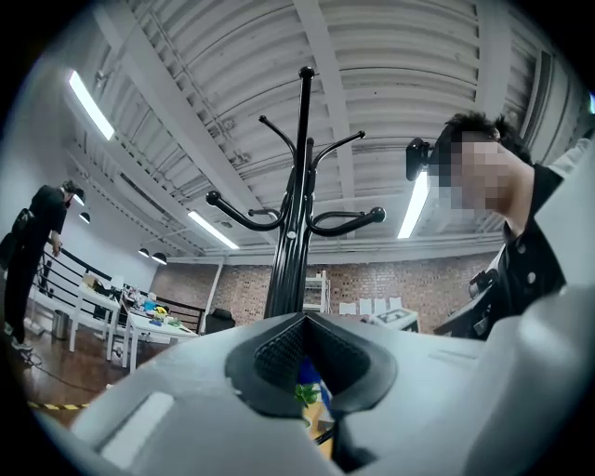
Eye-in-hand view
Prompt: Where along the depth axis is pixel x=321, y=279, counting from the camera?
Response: 7.3 feet.

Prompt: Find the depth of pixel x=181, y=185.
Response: 6.9 feet.

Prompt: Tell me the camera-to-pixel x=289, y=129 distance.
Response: 4.4 feet.

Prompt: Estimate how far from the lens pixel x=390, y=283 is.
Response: 7.9 feet.

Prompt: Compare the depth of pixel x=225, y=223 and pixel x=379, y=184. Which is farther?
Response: Pixel x=225, y=223.

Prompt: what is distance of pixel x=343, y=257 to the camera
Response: 9.7 feet.

